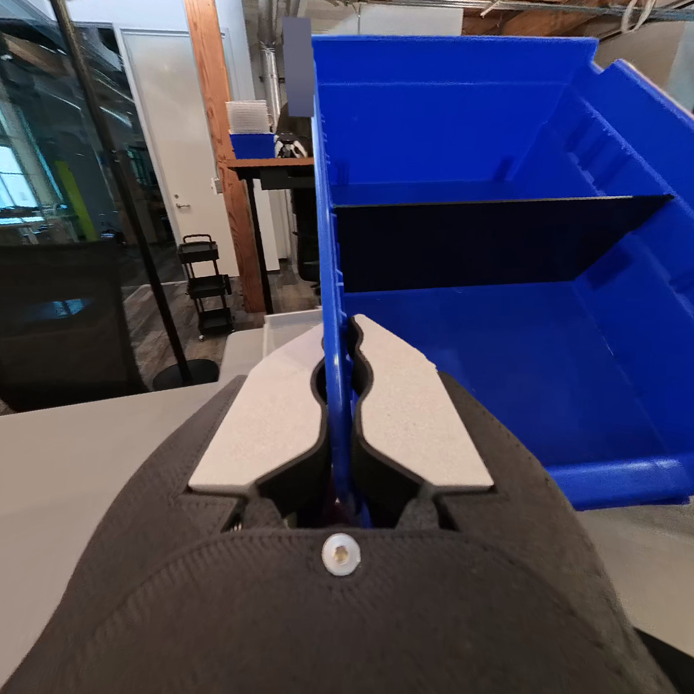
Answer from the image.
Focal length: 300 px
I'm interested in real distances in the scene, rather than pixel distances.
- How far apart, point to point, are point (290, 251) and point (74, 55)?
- The estimated distance from point (74, 55) to point (290, 251) is 339.1 cm.
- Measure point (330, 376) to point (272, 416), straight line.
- As the crow flies, point (330, 376) to point (272, 416) is 2.5 cm.
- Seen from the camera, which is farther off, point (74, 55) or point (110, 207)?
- Comparing point (110, 207) and point (74, 55), the more distant object is point (110, 207).
